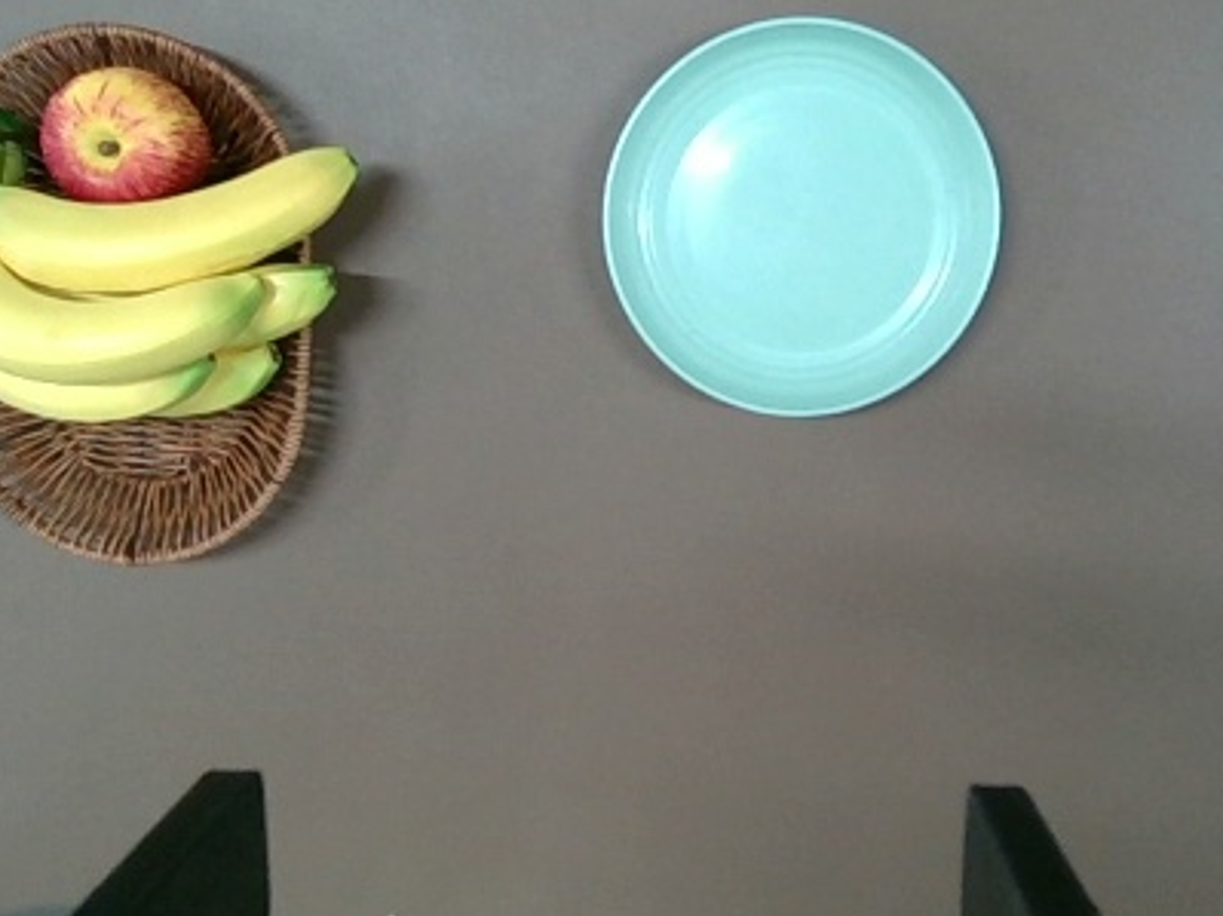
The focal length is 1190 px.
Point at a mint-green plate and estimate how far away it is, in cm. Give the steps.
Location: (798, 182)
Edges: (803, 19), (803, 415)
Apparent size = 415 - 19 = 396 px
Real size ≈ 19.8 cm
Distance = focal length · real size / apparent size = 1190 · 19.8 / 396 = 59.5 cm
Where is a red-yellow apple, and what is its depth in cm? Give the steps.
Location: (124, 136)
Edges: (41, 134), (206, 134)
Apparent size = 206 - 41 = 165 px
Real size ≈ 7.4 cm
Distance = focal length · real size / apparent size = 1190 · 7.4 / 165 = 53.4 cm
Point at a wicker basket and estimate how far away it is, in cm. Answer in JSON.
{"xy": [139, 488], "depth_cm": 65.4}
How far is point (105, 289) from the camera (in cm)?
56.0
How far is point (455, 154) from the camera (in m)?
0.625
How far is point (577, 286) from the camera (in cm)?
63.2
